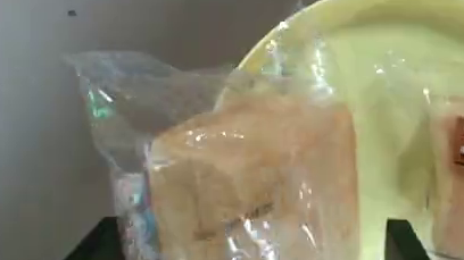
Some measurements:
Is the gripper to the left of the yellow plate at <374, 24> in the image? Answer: Yes
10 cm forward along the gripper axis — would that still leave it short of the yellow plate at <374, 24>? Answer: No
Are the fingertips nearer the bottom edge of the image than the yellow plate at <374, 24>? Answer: Yes
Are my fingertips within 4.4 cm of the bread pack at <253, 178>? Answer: Yes
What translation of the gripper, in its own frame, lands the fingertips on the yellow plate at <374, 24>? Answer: 5.2 cm right, 7.1 cm up, 7.0 cm forward
